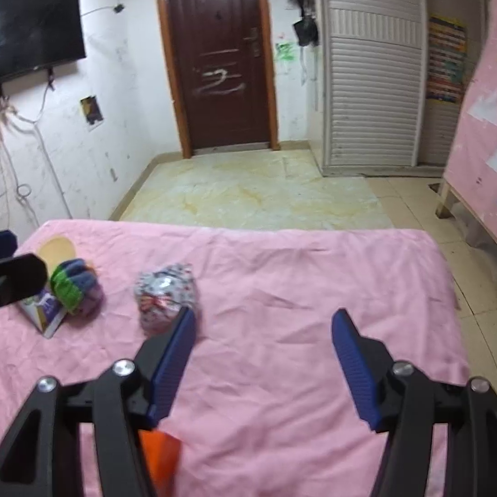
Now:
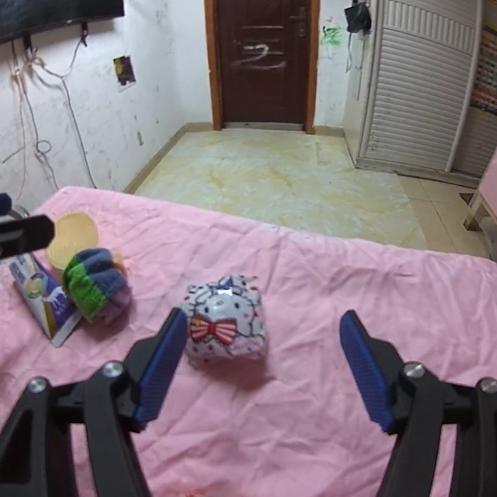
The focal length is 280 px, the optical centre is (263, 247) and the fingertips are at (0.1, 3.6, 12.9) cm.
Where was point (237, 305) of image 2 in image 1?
[177, 289]
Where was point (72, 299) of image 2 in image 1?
[58, 299]
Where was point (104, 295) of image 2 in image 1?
[81, 291]
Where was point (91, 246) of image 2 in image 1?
[70, 258]
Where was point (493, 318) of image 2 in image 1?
[410, 275]
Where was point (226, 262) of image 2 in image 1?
[172, 259]
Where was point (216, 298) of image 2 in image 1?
[162, 285]
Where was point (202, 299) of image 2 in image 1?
[151, 287]
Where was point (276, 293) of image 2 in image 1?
[209, 276]
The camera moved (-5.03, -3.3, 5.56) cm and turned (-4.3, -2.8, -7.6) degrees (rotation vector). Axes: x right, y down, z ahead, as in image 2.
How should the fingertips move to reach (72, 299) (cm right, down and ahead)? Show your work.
Same point in image 1: (58, 299)
Lens distortion: too large to triangulate
Estimated depth ≈ 17.7 cm
Right of the camera ≈ -14.8 cm
Down from the camera ≈ 4.0 cm
From the fingertips = (right, down, depth) − fingertips = (-14.8, 4.0, 17.7) − (0.1, 3.6, 12.9) = (-14.9, 0.4, 4.8) cm
Between the fingers? no
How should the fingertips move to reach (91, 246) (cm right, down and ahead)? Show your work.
Same point in image 1: (70, 258)
Lens distortion: too large to triangulate
Estimated depth ≈ 21.9 cm
Right of the camera ≈ -15.6 cm
Down from the camera ≈ -0.1 cm
From the fingertips = (right, down, depth) − fingertips = (-15.6, -0.1, 21.9) − (0.1, 3.6, 12.9) = (-15.7, -3.7, 9.0) cm
Between the fingers? no
